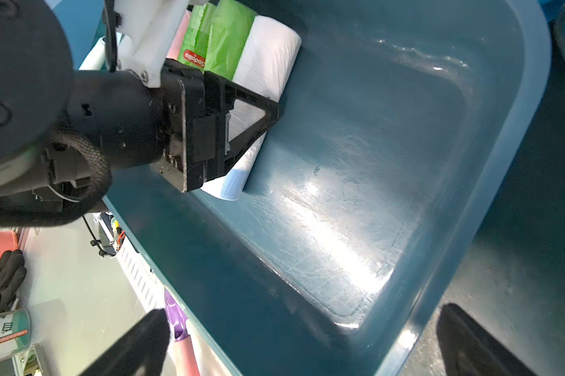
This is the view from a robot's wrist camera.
For the jaws to reach the green roll at <230, 24>, they need to travel 6 cm to the left, 9 cm up and 21 cm forward.
